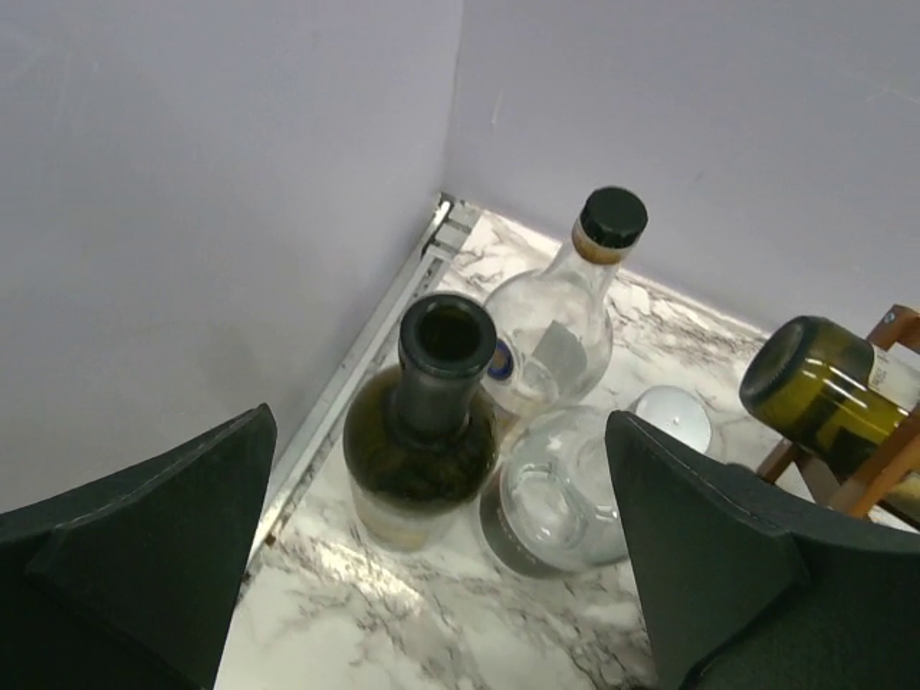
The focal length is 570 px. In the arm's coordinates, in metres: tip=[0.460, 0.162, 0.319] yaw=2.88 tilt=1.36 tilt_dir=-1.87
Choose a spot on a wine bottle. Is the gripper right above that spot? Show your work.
Wine bottle: at (419, 463)
Spot straight below the gripper: (408, 515)
Offset right in the image ~ 0.002 m
Offset up in the image ~ 0.016 m
Image right, in the arm's axes = (cos(yaw), sin(yaw)) = (cos(2.88), sin(2.88)) = (-0.966, 0.259)
Image up, in the arm's axes = (-sin(yaw), cos(yaw)) = (-0.259, -0.966)
Move = offset right * image right + offset up * image up = 0.002 * (-0.966, 0.259) + 0.016 * (-0.259, -0.966) = (-0.006, -0.015) m
Goal = tip + move = (0.460, 0.162) + (-0.006, -0.015) = (0.454, 0.147) m
Length of the move = sqrt((-0.006)**2 + (-0.015)**2) = 0.016 m
Lined up (within 0.02 m)? 0.016 < 0.02, so yes
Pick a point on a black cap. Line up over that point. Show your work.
Black cap: at (615, 216)
Spot straight below the gripper: (408, 515)
Offset right in the image ~ 0.080 m
Offset up in the image ~ 0.115 m
Image right, in the arm's axes = (cos(yaw), sin(yaw)) = (cos(2.88), sin(2.88)) = (-0.966, 0.259)
Image up, in the arm's axes = (-sin(yaw), cos(yaw)) = (-0.259, -0.966)
Move = offset right * image right + offset up * image up = 0.080 * (-0.966, 0.259) + 0.115 * (-0.259, -0.966) = (-0.107, -0.090) m
Goal = tip + move = (0.460, 0.162) + (-0.107, -0.090) = (0.353, 0.072) m
Length of the move = sqrt((-0.107)**2 + (-0.090)**2) = 0.140 m
Lined up already (within 0.02 m)? 0.140 >= 0.02, so no
